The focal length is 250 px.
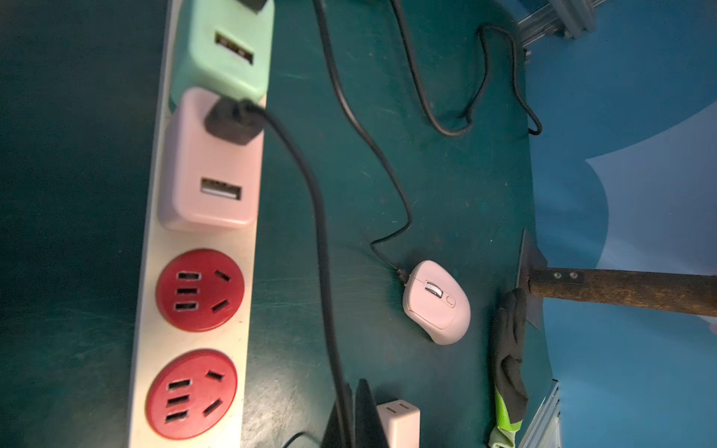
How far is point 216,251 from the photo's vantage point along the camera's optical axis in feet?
0.386

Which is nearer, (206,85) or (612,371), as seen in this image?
(206,85)

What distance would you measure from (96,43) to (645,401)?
33.23 inches

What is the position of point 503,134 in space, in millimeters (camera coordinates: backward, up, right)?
(-417, 170, 249)

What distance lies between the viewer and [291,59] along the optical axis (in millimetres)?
181

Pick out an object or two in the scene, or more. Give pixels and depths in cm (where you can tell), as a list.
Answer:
- beige power strip [155, 240]: 10.3 cm
- black cable [322, 252]
- black USB plug [233, 120]
- pink charger [186, 163]: 8.4 cm

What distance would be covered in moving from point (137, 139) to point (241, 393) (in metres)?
0.129

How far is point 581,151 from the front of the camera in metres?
0.471

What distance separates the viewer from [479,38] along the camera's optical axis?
0.366 meters

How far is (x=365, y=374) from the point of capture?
0.220 m

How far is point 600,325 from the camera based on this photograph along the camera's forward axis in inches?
19.41

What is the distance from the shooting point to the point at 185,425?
4.29 inches

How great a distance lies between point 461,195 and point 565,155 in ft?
1.089

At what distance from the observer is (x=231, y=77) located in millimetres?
93

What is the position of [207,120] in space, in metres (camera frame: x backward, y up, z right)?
(-0.087, 0.040, -0.051)

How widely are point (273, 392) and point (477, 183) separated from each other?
34.3 centimetres

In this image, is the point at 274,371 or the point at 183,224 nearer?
the point at 183,224
